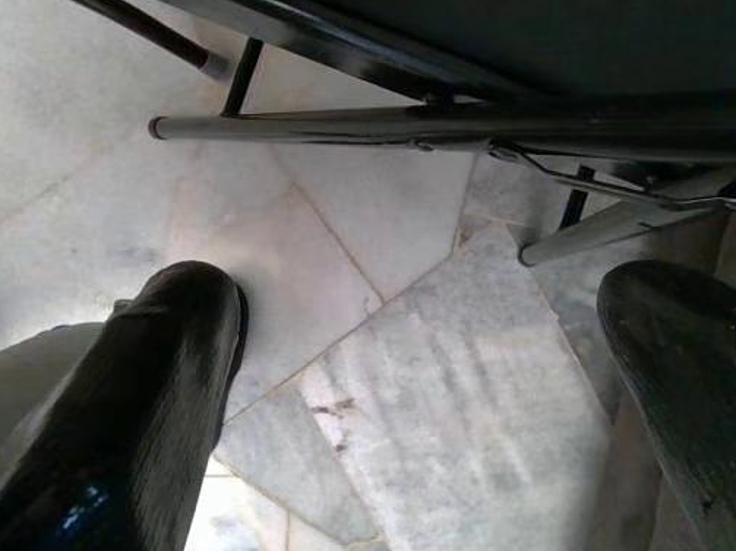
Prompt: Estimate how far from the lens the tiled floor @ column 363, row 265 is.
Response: 64.4 centimeters

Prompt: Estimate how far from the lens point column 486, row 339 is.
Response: 66.1 centimeters

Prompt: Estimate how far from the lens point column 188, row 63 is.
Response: 60.7 centimeters

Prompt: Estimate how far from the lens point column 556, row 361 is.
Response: 67.0 centimeters

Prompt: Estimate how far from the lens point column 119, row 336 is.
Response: 7.2 centimeters

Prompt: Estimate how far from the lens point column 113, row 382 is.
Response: 6.6 centimeters

